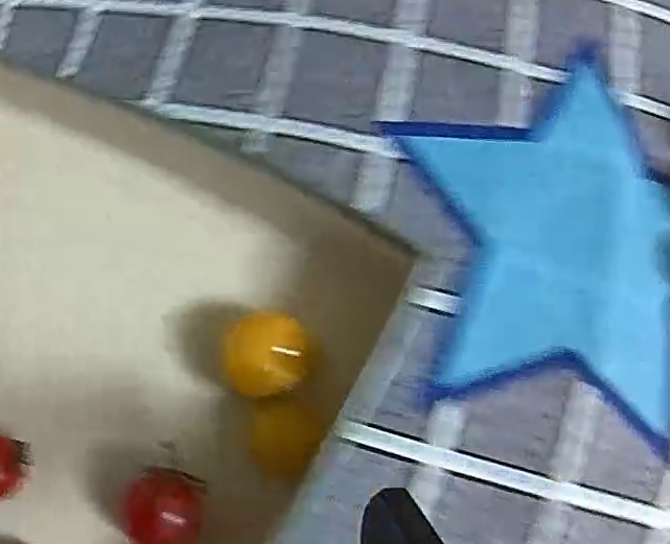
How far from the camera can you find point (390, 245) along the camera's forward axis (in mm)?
165

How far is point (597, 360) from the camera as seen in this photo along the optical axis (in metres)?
0.184

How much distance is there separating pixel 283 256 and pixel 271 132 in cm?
4.3

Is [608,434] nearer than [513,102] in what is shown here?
Yes

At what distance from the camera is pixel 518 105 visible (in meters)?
0.206

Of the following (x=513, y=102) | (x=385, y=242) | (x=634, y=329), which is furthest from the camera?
(x=513, y=102)

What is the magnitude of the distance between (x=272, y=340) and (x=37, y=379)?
0.269 ft

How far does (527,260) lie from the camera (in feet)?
0.632

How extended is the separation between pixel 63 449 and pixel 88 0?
172 mm

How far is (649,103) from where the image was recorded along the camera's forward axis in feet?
0.671

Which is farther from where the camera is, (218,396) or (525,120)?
(525,120)

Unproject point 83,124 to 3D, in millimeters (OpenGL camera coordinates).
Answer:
(-82, 51, -201)

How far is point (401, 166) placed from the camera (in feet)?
0.663

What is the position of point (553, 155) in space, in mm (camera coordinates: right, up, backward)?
(73, 38, -201)

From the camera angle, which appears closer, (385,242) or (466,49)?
(385,242)

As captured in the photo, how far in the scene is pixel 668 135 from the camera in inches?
7.93

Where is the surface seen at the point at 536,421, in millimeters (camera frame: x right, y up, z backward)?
(61, -42, -181)

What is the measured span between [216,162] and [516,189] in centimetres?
9.4

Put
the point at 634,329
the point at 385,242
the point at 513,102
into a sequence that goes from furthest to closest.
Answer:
the point at 513,102
the point at 634,329
the point at 385,242

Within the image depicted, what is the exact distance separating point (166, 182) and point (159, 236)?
0.019 meters

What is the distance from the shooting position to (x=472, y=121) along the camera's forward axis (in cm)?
20.5

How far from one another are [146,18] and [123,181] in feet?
0.226

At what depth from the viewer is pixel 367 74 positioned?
21.1 cm
